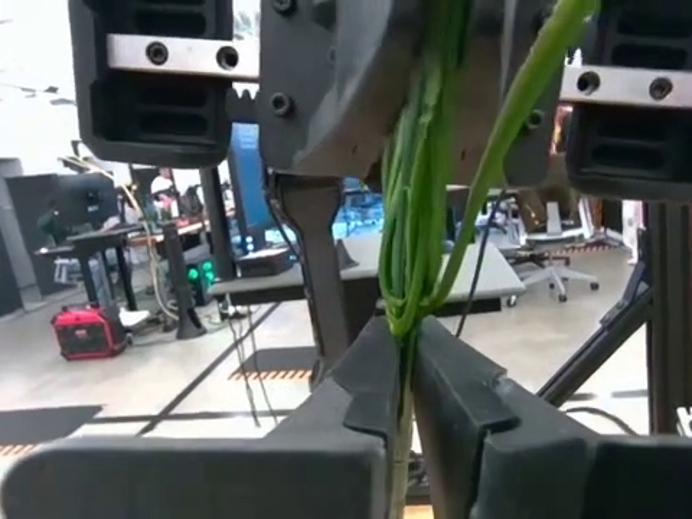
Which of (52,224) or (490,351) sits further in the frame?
(52,224)

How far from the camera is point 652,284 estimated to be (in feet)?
1.459

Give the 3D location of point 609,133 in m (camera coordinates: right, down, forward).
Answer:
(0.080, -0.038, 0.138)

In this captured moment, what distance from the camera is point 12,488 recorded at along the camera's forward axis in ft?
0.117

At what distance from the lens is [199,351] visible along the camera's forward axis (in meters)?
3.611

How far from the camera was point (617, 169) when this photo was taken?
0.140m

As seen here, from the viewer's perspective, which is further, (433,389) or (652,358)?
(652,358)

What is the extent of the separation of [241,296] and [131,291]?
3659 millimetres

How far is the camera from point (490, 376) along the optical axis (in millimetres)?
72

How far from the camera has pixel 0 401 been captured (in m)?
3.251

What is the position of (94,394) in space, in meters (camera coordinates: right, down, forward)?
(-1.671, 0.897, 3.138)

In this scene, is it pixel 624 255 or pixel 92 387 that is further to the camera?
pixel 624 255

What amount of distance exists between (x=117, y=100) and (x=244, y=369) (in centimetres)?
291.4

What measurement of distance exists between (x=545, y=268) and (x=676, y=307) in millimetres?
3790

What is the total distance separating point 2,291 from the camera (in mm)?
5166

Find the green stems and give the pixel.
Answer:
[405, 216]

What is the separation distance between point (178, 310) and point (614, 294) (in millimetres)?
3522

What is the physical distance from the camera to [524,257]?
4015 mm
